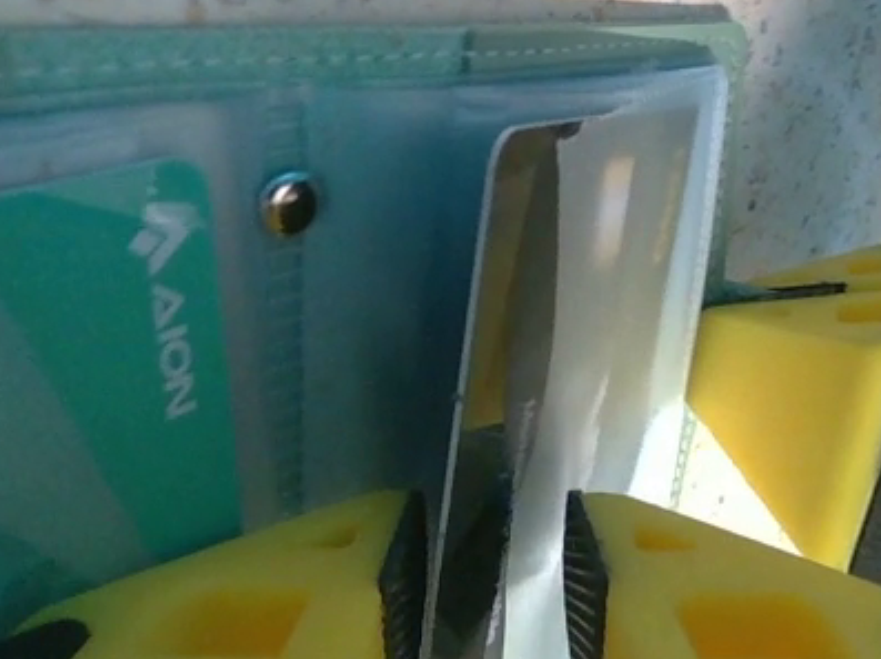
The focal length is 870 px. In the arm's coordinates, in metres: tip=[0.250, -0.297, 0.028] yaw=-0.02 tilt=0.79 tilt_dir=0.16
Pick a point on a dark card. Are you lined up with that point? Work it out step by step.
Dark card: at (518, 356)
Going straight down, the gripper lands at: (467, 516)
Offset right in the image ≈ 0.009 m
Offset up in the image ≈ 0.016 m
Image right, in the arm's axes = (cos(yaw), sin(yaw)) = (cos(-0.02), sin(-0.02)) = (1.000, -0.020)
Image up, in the arm's axes = (-sin(yaw), cos(yaw)) = (0.020, 1.000)
Move = offset right · image right + offset up · image up = 0.009 · (1.000, -0.020) + 0.016 · (0.020, 1.000) = (0.009, 0.016) m
Target = tip + move = (0.250, -0.297) + (0.009, 0.016) = (0.259, -0.281) m
Length of the move = √(0.009² + 0.016²) = 0.018 m
Lined up (within 0.02 m)? 0.018 < 0.02, so yes
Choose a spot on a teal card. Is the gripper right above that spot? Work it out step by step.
Teal card: at (85, 333)
Going straight down, the gripper lands at: (467, 516)
Offset right in the image ≈ -0.035 m
Offset up in the image ≈ 0.033 m
Image right, in the arm's axes = (cos(yaw), sin(yaw)) = (cos(-0.02), sin(-0.02)) = (1.000, -0.020)
Image up, in the arm's axes = (-sin(yaw), cos(yaw)) = (0.020, 1.000)
Move = offset right · image right + offset up · image up = -0.035 · (1.000, -0.020) + 0.033 · (0.020, 1.000) = (-0.034, 0.034) m
Target = tip + move = (0.250, -0.297) + (-0.034, 0.034) = (0.216, -0.263) m
Length of the move = √((-0.034)² + 0.034²) = 0.048 m
Lined up (within 0.02 m)? 0.048 ≥ 0.02, so no
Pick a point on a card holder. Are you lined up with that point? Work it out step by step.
Card holder: at (41, 65)
Going straight down, the gripper lands at: (467, 516)
Offset right in the image ≈ -0.032 m
Offset up in the image ≈ 0.052 m
Image right, in the arm's axes = (cos(yaw), sin(yaw)) = (cos(-0.02), sin(-0.02)) = (1.000, -0.020)
Image up, in the arm's axes = (-sin(yaw), cos(yaw)) = (0.020, 1.000)
Move = offset right · image right + offset up · image up = -0.032 · (1.000, -0.020) + 0.052 · (0.020, 1.000) = (-0.031, 0.053) m
Target = tip + move = (0.250, -0.297) + (-0.031, 0.053) = (0.219, -0.244) m
Length of the move = √((-0.031)² + 0.053²) = 0.061 m
Lined up (within 0.02 m)? 0.061 ≥ 0.02, so no
